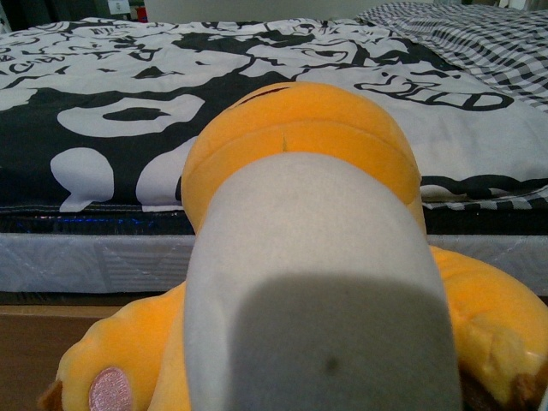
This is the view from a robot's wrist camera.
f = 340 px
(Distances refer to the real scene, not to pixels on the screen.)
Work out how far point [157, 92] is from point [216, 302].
35.0 centimeters
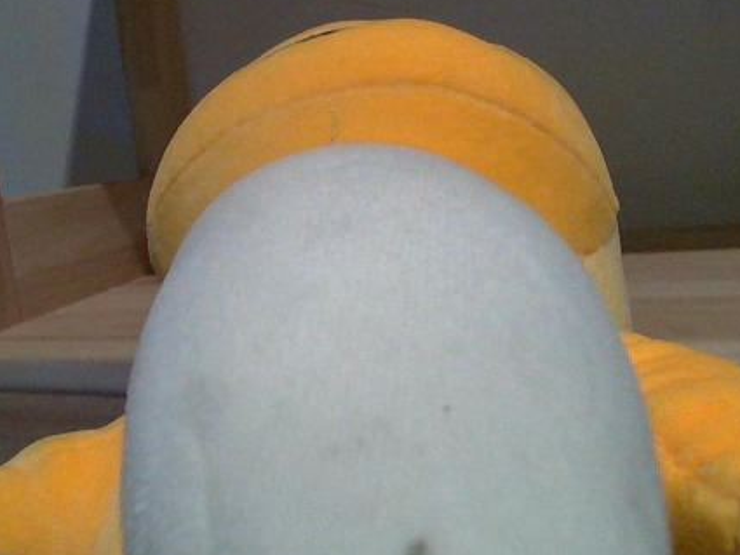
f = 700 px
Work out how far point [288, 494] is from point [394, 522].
1.2 centimeters
